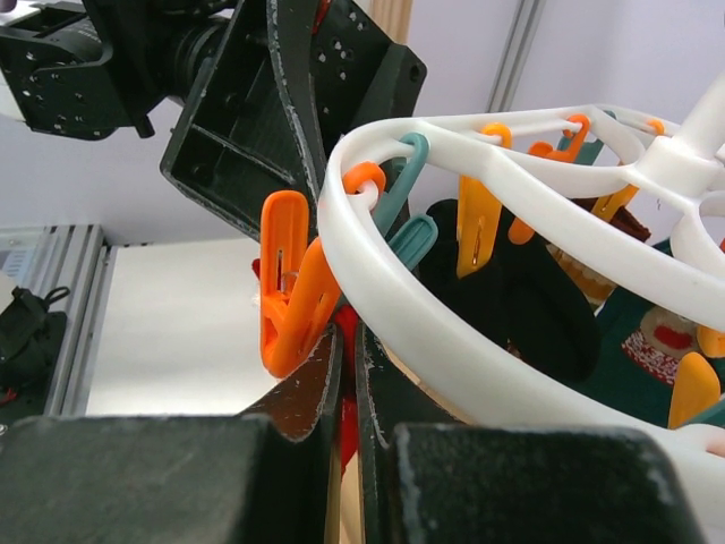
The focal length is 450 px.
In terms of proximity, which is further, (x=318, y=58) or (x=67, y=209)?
(x=67, y=209)

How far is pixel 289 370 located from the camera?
0.13 meters

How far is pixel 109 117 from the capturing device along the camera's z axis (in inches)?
9.77

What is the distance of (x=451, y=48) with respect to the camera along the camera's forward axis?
71.3 cm

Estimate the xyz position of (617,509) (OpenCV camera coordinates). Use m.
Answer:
(0.018, 0.016, 0.031)

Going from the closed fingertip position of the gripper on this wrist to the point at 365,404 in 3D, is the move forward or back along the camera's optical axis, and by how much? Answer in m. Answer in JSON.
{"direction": "back", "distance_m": 0.064}

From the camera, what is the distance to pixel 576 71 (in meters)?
0.63

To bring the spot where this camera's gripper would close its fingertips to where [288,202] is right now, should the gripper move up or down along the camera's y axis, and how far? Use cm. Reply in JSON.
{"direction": "up", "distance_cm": 4.1}

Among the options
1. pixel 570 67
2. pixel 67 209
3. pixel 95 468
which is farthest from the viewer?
pixel 67 209

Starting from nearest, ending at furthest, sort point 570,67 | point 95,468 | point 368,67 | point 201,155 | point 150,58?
point 95,468
point 201,155
point 368,67
point 150,58
point 570,67

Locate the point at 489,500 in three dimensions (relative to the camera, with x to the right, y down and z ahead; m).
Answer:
(0.009, 0.016, 0.031)

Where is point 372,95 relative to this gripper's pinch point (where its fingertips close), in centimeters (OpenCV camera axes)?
(0.8, -10.5, 6.0)

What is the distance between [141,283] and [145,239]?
0.16 meters

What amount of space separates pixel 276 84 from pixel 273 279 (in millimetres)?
69

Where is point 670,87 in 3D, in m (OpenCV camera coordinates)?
(0.353, -0.216, 0.503)

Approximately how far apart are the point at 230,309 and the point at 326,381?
0.64 m

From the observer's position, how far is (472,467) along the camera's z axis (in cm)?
3.2

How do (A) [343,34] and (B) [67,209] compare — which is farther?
(B) [67,209]

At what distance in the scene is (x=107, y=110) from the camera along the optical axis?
9.65 inches

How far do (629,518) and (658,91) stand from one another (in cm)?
63.1

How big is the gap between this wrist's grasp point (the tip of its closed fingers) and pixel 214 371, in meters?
0.53

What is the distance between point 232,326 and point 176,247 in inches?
8.42

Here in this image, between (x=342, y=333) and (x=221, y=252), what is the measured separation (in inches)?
27.80

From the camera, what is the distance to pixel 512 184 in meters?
0.14

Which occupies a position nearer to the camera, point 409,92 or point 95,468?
point 95,468

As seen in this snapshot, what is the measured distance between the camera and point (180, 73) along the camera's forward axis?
0.23 metres

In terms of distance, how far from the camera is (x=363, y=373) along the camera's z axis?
0.10m
